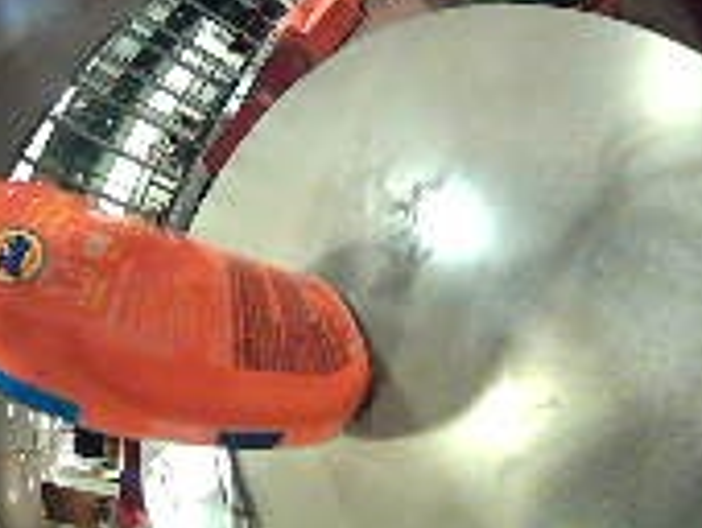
Pixel [456, 261] and pixel [472, 22]: which is further from the camera? Pixel [472, 22].
Please compare pixel [212, 105] and pixel [472, 521] and say which is nearer to the camera. Pixel [472, 521].
Tell me the distance from the viewpoint to pixel [617, 278]. Measure in mm. 66mm.
Which of these is closer to the viewer: pixel [431, 125] or pixel [671, 389]? Pixel [671, 389].
what is distance between pixel [617, 278] and pixel [472, 521]
Measure in mm. 88mm.
So how far is pixel [212, 105] from pixel [671, 389]? Measure in mm. 6434mm.
